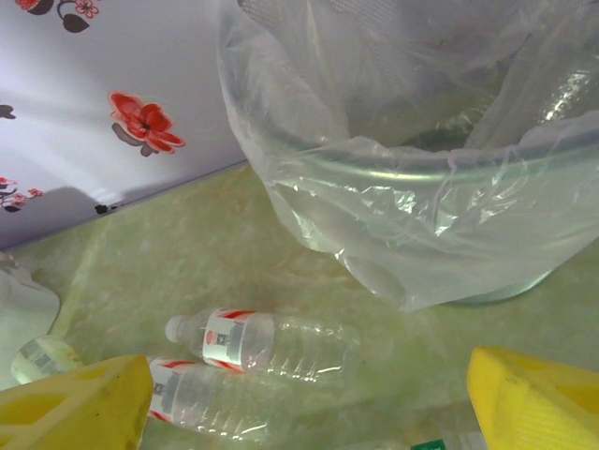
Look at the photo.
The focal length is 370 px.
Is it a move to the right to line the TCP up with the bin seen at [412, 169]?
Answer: yes
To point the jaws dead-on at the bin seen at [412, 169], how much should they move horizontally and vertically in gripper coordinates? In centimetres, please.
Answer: right 3.7 cm / up 3.6 cm
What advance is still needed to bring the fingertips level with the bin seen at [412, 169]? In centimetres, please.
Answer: about 5.7 cm
